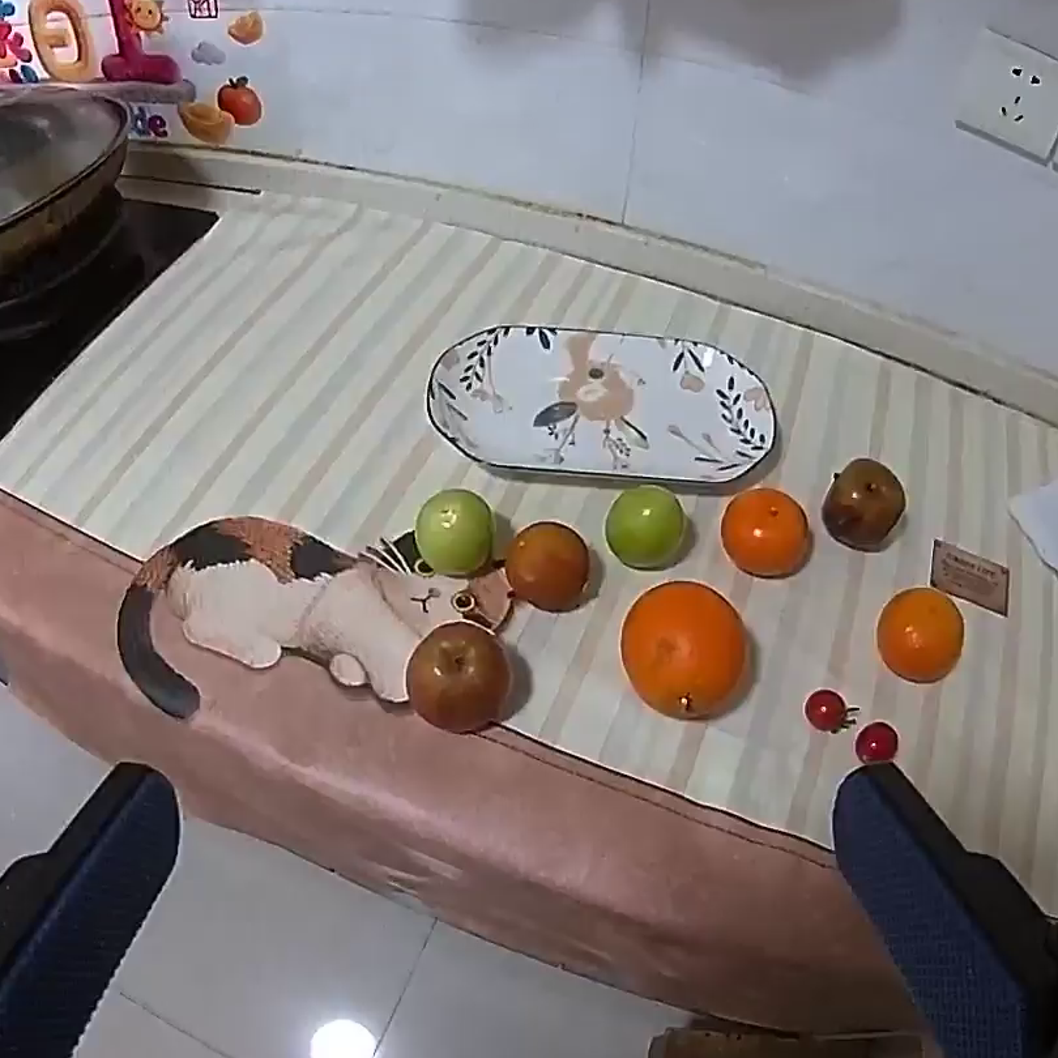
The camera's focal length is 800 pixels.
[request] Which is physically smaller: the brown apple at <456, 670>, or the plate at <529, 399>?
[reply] The brown apple
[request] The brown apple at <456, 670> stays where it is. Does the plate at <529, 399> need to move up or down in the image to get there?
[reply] Down
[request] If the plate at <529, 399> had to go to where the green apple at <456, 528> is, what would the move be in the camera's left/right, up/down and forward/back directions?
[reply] Left 5.2 cm; down 10.6 cm; back 12.6 cm
